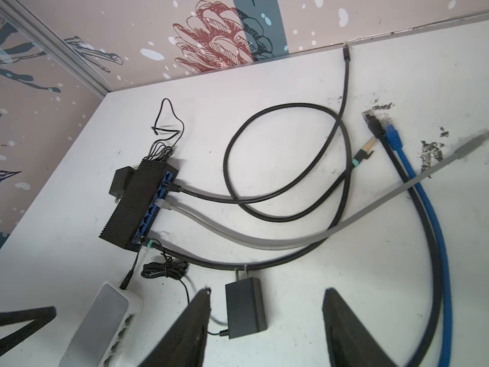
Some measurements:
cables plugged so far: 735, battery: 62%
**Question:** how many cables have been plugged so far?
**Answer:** 735 cables

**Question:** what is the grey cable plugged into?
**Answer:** it's plugged into the black box with the blue ports.

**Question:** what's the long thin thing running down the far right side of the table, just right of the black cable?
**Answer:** a blue network cable

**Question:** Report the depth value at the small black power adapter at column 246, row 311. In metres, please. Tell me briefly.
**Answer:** 0.212m or so.

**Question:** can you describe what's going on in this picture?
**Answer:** a white table has networking gear spread across it, with a black box with blue ports on the left and a white box near the bottom left. black, grey and blue cables lie around, some plugged into the black box, and there's a black power adapter near the front. dark gripper fingers poke in from the bottom, and the wall behind has a floral pattern.

